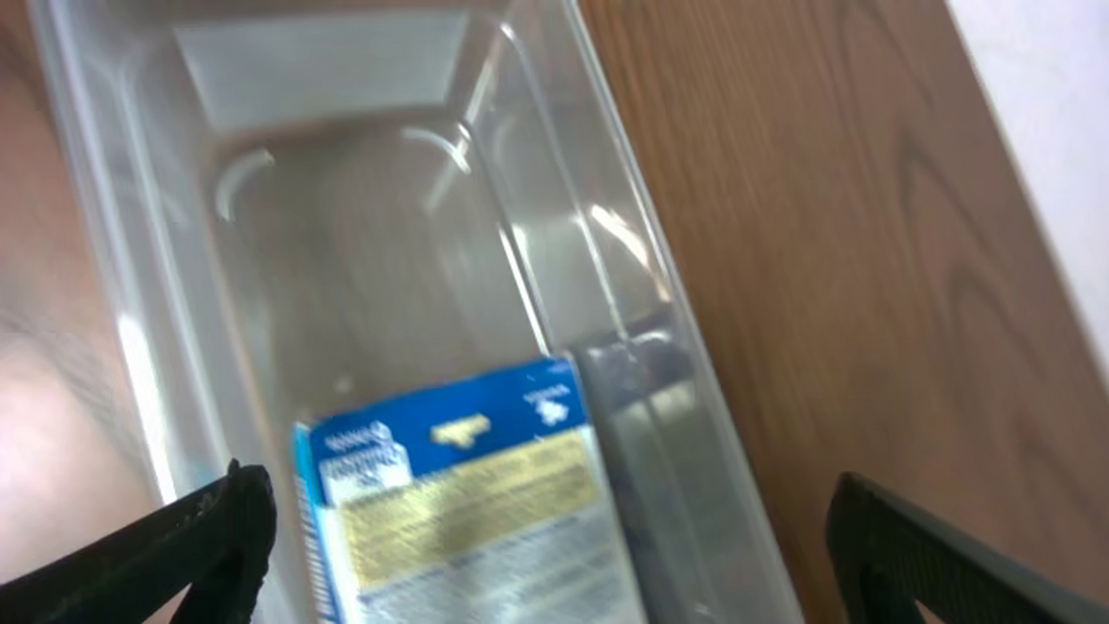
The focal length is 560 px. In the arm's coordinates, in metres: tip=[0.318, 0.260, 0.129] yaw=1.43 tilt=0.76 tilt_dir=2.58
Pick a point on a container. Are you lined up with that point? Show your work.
Container: at (364, 193)
Where the gripper would land if it went straight down: (436, 485)
Error right in the image ≈ -0.030 m
Error up in the image ≈ 0.115 m
Image right, in the arm's axes = (cos(yaw), sin(yaw)) = (cos(1.43), sin(1.43)) = (0.140, 0.990)
Image up, in the arm's axes = (-sin(yaw), cos(yaw)) = (-0.990, 0.140)
Move = error right * image right + error up * image up = -0.030 * (0.140, 0.990) + 0.115 * (-0.990, 0.140) = (-0.118, -0.014) m
Target = tip + move = (0.318, 0.260) + (-0.118, -0.014) = (0.200, 0.246) m
Distance to move = sqrt((-0.118)^2 + (-0.014)^2) = 0.119 m
Lined up (within 0.02 m)? 0.119 >= 0.02, so no
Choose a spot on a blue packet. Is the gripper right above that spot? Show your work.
Blue packet: at (460, 512)
Where the gripper would land if it went straight down: (436, 485)
Error right in the image ≈ 0.008 m
Error up in the image ≈ -0.009 m
Image right, in the arm's axes = (cos(yaw), sin(yaw)) = (cos(1.43), sin(1.43)) = (0.140, 0.990)
Image up, in the arm's axes = (-sin(yaw), cos(yaw)) = (-0.990, 0.140)
Move = error right * image right + error up * image up = 0.008 * (0.140, 0.990) + (-0.009) * (-0.990, 0.140) = (0.010, 0.007) m
Target = tip + move = (0.318, 0.260) + (0.010, 0.007) = (0.328, 0.267) m
Distance to move = sqrt(0.010^2 + 0.007^2) = 0.012 m
Lined up (within 0.02 m)? 0.012 < 0.02, so yes
